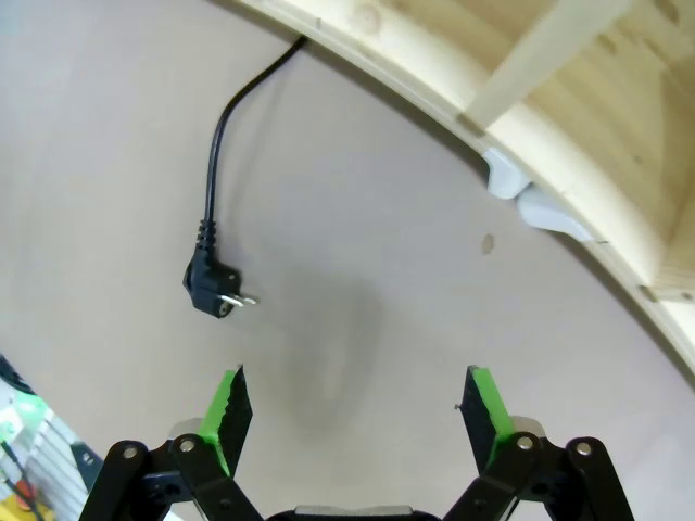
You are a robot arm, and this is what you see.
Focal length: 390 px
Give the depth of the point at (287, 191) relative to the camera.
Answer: 0.291 m, roughly.
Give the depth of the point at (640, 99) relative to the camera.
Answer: 0.232 m, roughly.
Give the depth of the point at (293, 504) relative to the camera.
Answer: 0.292 m, roughly.
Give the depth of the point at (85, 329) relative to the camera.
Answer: 0.283 m, roughly.
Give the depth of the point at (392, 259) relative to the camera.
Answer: 0.295 m, roughly.
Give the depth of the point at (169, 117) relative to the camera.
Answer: 0.286 m, roughly.
